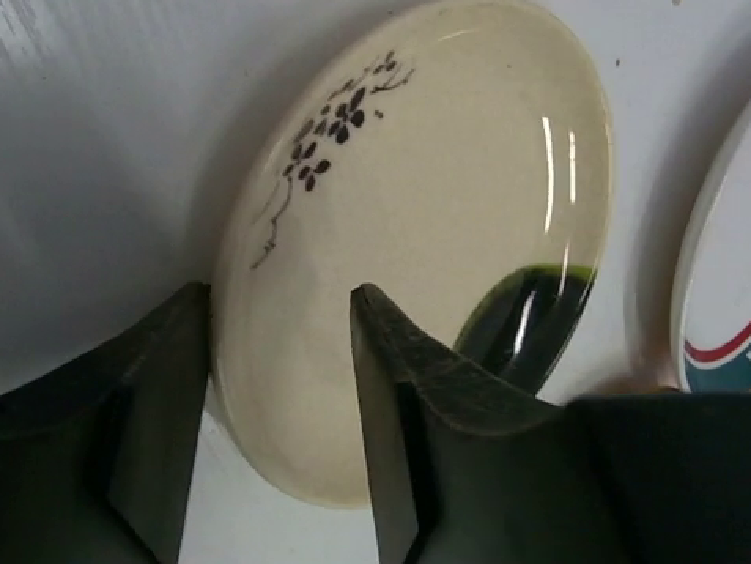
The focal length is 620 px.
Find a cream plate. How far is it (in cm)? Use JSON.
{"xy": [436, 170], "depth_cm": 17.7}
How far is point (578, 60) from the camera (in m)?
0.181
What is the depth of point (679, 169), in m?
0.264
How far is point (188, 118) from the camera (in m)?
0.134
